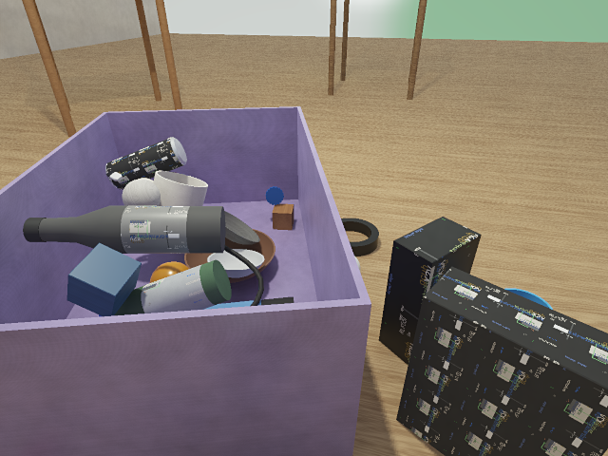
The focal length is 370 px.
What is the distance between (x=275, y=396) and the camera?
33.5 centimetres

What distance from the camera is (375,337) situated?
1.776 ft

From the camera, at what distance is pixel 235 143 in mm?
814

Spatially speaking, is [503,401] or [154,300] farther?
[154,300]

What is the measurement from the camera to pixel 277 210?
0.773 meters

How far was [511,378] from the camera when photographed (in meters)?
0.306

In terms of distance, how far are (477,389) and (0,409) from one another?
406 mm

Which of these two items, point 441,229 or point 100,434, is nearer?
point 100,434

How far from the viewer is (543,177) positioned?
1.014m

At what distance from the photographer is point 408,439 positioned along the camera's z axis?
0.417m

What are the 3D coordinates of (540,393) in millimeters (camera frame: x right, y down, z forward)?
(185, 130, 294)

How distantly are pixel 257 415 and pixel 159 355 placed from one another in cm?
11.6

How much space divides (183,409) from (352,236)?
1.656ft

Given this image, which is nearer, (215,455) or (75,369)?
(75,369)

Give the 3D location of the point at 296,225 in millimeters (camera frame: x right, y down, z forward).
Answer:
(-15, -5, 799)

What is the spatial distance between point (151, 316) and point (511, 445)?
0.329 m

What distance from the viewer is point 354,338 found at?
305 millimetres
